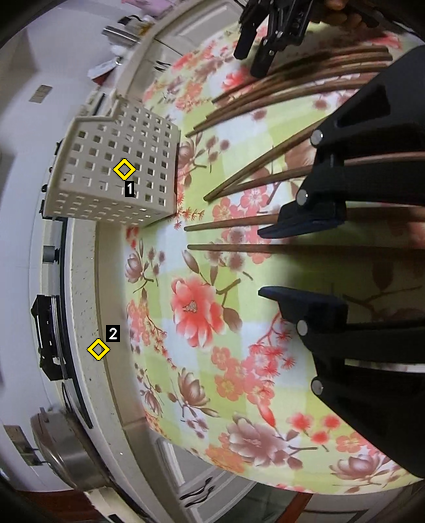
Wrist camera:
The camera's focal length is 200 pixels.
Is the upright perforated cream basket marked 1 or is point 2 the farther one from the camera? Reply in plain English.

Between point 2 and the upright perforated cream basket marked 1, the one that lies farther from the camera is point 2.

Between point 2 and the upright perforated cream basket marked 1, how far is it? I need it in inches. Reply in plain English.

Taking depth into account, the upright perforated cream basket marked 1 and point 2 are 9.5 inches apart.

